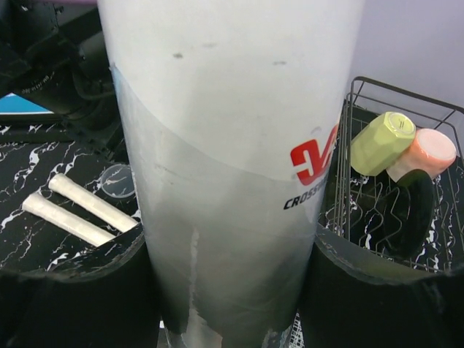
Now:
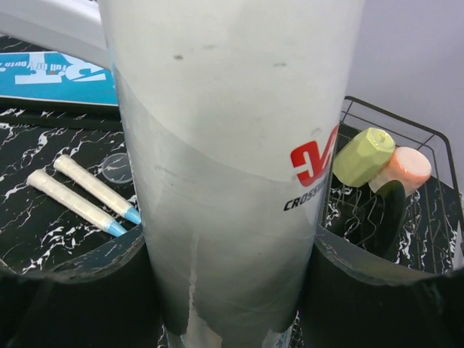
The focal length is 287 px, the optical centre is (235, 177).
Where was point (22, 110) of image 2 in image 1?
[7, 127]
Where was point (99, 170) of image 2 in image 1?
[98, 186]
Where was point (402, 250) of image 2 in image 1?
[427, 239]
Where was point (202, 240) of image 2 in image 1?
moved
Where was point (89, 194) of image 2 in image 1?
[90, 214]
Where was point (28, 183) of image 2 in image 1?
[24, 209]
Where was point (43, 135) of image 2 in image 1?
[34, 153]
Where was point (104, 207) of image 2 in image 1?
[108, 226]
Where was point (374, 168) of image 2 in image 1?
[393, 155]
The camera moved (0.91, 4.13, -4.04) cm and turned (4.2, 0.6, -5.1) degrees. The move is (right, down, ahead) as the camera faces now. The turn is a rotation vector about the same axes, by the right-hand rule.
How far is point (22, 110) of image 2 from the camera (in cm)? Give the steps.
In image 1: (7, 127)
Lens distortion: small
Corrected for the turn = (7, 127) rotated by (-4.2, -0.6, 5.1) degrees = (9, 128)
Disparity in y = 128 - 110 = 18 px
Pixels from centre = 128 - 177 = -49 px
Depth = (focal length * move down - pixels from centre * move ahead) / disparity = (287 * 4.13 - (-49) * (-4.04)) / 18 = (1185.31 - 197.96) / 18 = 987.35 / 18 = 54.9 cm
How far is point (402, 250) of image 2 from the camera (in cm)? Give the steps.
In image 1: (427, 239)
Lens distortion: small
Corrected for the turn = (427, 239) rotated by (-4.2, -0.6, 5.1) degrees = (419, 278)
Disparity in y = 278 - 250 = 28 px
Pixels from centre = 278 - 177 = 101 px
Depth = (focal length * move down - pixels from centre * move ahead) / disparity = (287 * 4.13 - 101 * (-4.04)) / 28 = (1185.31 - (-408.04)) / 28 = 1593.35 / 28 = 56.9 cm
